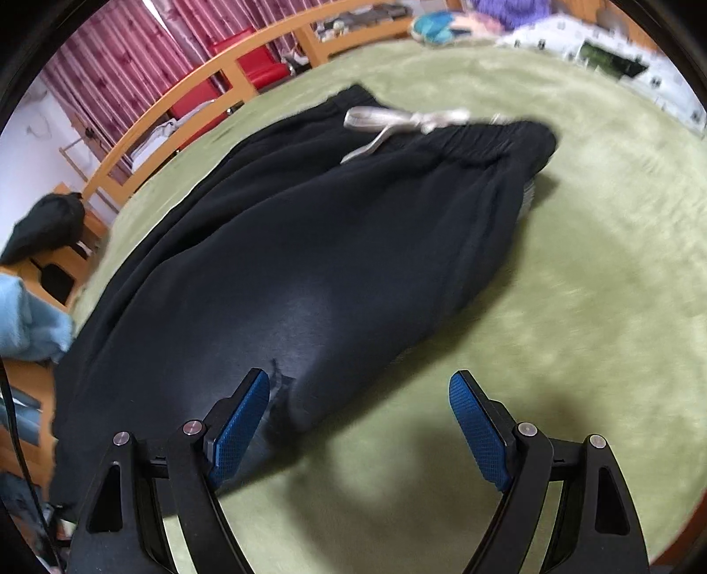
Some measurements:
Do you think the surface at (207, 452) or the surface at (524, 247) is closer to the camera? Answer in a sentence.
Between the surface at (207, 452) and the surface at (524, 247), the lens is nearest to the surface at (207, 452).
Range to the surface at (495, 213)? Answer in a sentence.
From the lens, the surface at (495, 213) is about 12.1cm away.
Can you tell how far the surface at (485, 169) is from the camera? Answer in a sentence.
The scene depth at the surface at (485, 169) is 15.4cm.
